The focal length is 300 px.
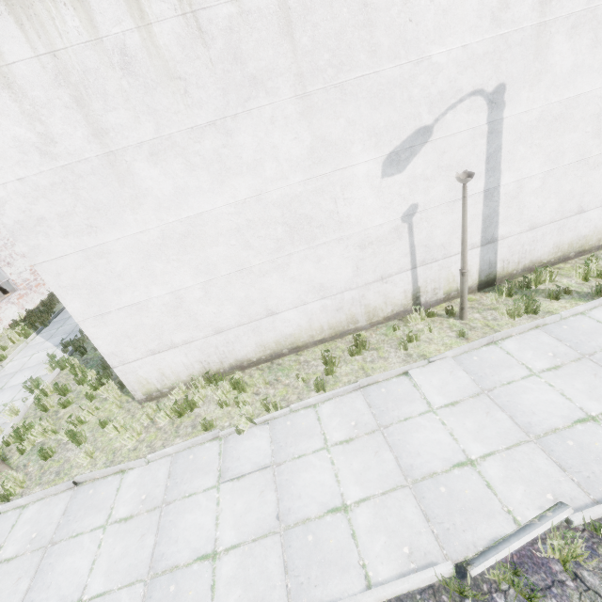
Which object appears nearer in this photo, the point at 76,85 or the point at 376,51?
the point at 76,85

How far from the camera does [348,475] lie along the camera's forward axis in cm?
481

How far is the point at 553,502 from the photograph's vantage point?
3.86m

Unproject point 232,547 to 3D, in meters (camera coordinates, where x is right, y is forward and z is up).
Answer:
(-0.99, 4.36, -3.58)

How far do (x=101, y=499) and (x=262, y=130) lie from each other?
291 inches

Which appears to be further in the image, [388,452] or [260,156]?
[260,156]

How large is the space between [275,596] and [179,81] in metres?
7.51

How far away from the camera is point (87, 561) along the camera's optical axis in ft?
15.5

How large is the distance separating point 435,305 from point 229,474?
20.3ft

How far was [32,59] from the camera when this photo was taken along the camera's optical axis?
4414 mm

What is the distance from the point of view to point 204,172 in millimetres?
5496

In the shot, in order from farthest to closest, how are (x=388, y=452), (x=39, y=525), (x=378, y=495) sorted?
1. (x=39, y=525)
2. (x=388, y=452)
3. (x=378, y=495)

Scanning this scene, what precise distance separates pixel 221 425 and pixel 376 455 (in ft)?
10.6

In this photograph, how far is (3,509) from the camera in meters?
5.87

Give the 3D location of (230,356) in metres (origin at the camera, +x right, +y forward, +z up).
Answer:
(-1.73, 7.43, -1.38)

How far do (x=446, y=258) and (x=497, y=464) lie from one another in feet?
14.9

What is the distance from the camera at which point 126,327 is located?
657cm

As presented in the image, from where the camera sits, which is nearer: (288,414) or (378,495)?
(378,495)

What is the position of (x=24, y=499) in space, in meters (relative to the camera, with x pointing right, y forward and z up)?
(-5.39, 5.88, -3.88)

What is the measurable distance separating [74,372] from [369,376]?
9.16m

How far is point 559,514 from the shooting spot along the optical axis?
3625 millimetres

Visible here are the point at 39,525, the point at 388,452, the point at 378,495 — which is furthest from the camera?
the point at 39,525

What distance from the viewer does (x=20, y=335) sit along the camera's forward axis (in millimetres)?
13875
